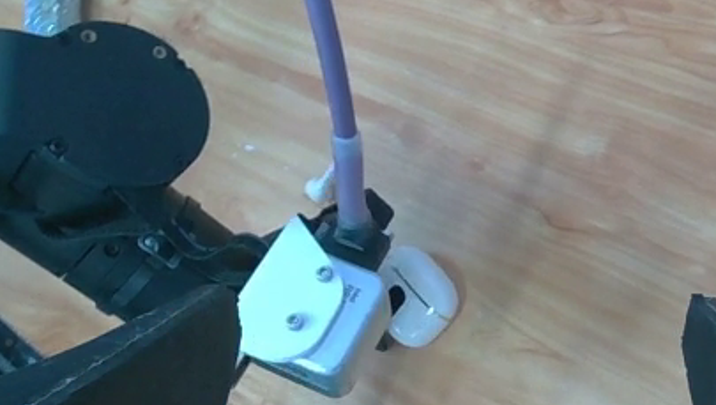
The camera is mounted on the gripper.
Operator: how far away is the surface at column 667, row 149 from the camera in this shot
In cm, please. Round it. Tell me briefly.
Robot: Around 36 cm.
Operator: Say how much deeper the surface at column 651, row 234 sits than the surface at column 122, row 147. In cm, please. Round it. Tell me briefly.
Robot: 11 cm, approximately.
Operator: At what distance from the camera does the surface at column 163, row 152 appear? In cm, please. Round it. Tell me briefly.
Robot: 26 cm or so.
